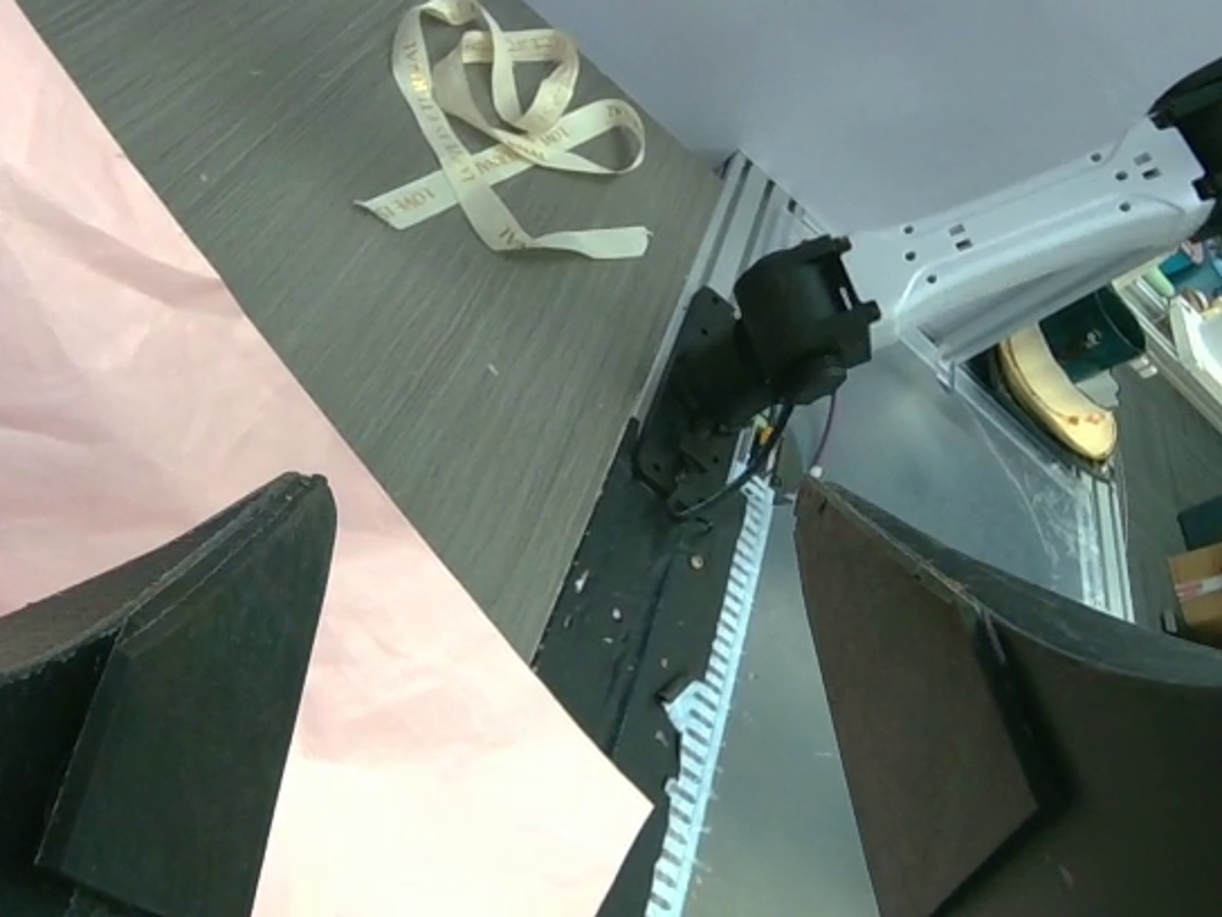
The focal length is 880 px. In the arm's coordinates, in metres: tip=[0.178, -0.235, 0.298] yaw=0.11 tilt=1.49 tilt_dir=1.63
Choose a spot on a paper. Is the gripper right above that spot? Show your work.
Paper: at (73, 394)
Where the gripper would land: (179, 772)
Gap right in the picture ≈ -0.078 m
Gap up in the picture ≈ 0.095 m
Picture right, in the arm's axes = (cos(yaw), sin(yaw)) = (cos(0.11), sin(0.11)) = (0.994, 0.110)
Picture up, in the arm's axes = (-sin(yaw), cos(yaw)) = (-0.110, 0.994)
Move = gap right × picture right + gap up × picture up = -0.078 × (0.994, 0.110) + 0.095 × (-0.110, 0.994) = (-0.088, 0.086) m
New position = tip + move = (0.178, -0.235) + (-0.088, 0.086) = (0.090, -0.149) m
Distance to move = √((-0.088)² + 0.086²) = 0.123 m
Lined up (within 0.02 m)? 0.123 ≥ 0.02, so no
